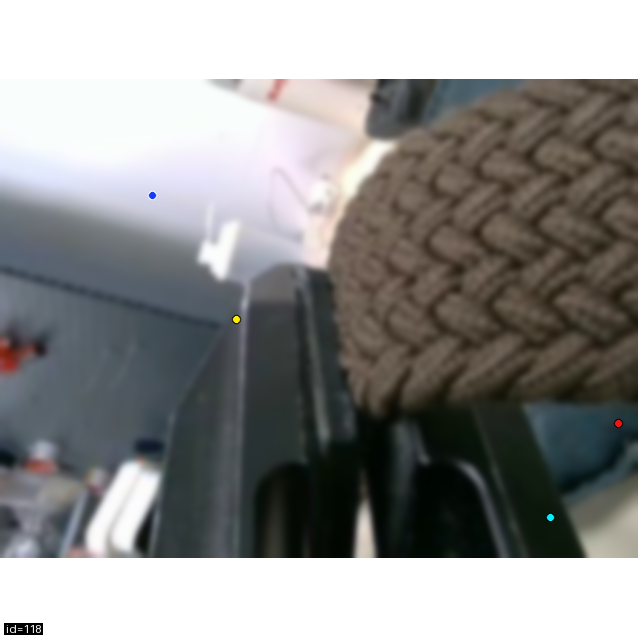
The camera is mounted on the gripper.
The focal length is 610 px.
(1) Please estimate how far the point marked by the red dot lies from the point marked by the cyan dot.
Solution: ~16.5 cm
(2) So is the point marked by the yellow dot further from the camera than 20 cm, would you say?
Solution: No
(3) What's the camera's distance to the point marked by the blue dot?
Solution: ~99.8 cm
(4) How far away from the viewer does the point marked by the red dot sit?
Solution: ~20.7 cm
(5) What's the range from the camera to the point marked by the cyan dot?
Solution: ~6.2 cm
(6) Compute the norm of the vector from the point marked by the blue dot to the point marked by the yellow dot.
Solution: ~98.6 cm
